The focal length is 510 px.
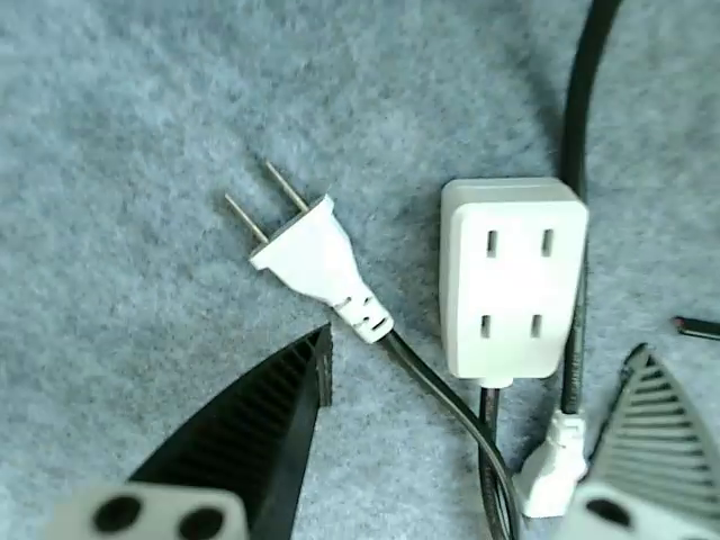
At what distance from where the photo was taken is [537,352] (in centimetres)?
12.5

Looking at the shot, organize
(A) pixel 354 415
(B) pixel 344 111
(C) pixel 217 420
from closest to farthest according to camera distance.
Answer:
(C) pixel 217 420 < (B) pixel 344 111 < (A) pixel 354 415

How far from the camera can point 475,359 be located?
0.13 m

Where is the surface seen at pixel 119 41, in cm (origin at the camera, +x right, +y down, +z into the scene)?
(-5.2, -4.9, 11.0)

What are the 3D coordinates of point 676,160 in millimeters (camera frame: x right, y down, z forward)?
(73, -25, 118)

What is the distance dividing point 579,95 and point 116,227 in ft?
0.37

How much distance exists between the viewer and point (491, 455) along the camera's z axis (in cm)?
14.7

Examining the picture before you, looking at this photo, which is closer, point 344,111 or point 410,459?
point 344,111

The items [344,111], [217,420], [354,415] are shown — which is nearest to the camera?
[217,420]

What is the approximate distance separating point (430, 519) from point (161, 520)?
12.7 cm

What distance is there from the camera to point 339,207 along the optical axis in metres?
0.12

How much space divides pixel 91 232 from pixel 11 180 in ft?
0.07

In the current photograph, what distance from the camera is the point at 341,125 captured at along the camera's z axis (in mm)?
116

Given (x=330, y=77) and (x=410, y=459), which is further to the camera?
(x=410, y=459)

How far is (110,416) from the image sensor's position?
15.7 centimetres

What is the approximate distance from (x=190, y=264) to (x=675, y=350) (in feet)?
0.44

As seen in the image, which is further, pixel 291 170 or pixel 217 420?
pixel 291 170

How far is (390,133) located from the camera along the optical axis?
11.7 centimetres

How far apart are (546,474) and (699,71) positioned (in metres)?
0.11

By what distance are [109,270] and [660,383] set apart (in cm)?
13.1

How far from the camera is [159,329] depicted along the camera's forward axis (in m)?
0.14

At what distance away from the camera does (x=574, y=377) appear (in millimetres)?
135

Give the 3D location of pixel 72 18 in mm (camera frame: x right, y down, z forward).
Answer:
(-61, -54, 108)
